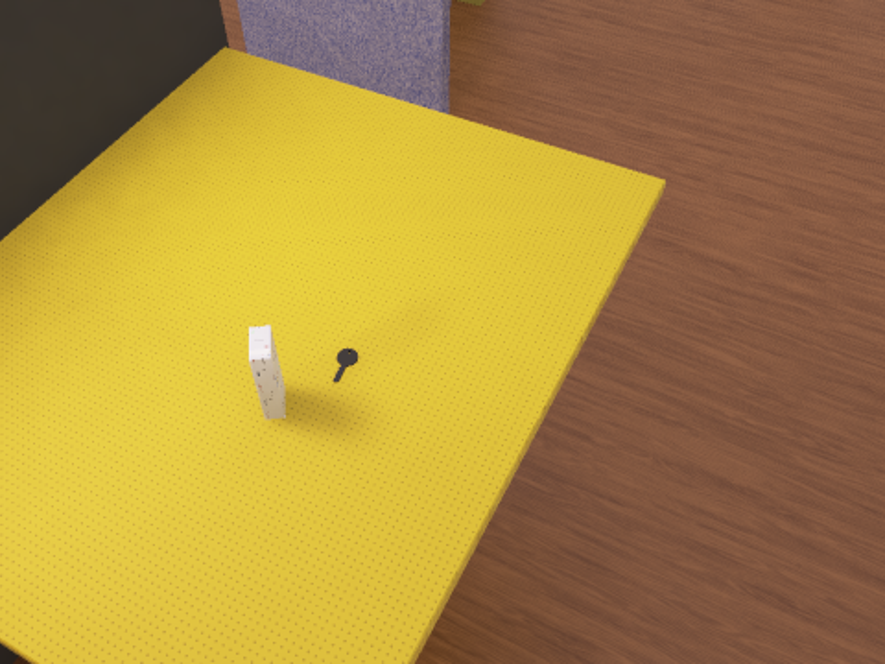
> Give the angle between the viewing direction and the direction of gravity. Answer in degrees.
39°
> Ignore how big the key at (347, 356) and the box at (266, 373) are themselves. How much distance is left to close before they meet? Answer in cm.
6 cm
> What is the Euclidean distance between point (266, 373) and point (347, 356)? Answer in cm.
15 cm
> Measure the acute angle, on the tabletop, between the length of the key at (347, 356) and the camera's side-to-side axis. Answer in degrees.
80°
